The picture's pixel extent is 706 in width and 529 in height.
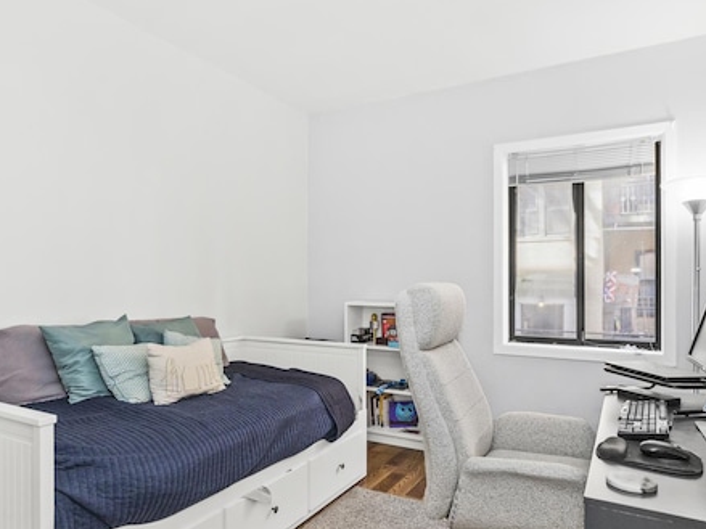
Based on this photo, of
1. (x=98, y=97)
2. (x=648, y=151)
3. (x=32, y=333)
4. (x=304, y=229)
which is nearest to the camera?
(x=32, y=333)

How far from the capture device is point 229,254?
3.57m

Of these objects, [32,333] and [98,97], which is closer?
[32,333]

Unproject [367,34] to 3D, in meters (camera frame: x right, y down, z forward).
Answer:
(0.08, -1.30, 3.02)

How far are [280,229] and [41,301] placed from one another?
1868 mm

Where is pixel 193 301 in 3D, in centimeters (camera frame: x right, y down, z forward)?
(-100, 24, 328)

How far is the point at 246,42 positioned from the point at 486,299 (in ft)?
7.28

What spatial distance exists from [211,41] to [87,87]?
78 centimetres

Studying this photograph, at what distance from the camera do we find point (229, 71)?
11.7 feet

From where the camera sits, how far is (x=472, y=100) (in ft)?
12.1

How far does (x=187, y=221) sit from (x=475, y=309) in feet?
6.52

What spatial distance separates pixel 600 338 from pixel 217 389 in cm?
248

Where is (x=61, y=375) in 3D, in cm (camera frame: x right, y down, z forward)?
(-128, 49, 229)

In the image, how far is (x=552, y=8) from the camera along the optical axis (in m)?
2.73

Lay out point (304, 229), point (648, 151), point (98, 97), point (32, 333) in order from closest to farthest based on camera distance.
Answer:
point (32, 333) → point (98, 97) → point (648, 151) → point (304, 229)

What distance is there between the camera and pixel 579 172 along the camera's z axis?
349cm

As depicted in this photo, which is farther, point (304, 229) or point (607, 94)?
point (304, 229)

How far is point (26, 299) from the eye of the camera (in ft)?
7.89

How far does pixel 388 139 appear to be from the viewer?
157 inches

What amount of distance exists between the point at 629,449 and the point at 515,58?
8.75ft

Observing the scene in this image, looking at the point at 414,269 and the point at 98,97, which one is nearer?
the point at 98,97

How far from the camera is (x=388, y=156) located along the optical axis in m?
3.97

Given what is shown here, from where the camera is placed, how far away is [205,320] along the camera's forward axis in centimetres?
319
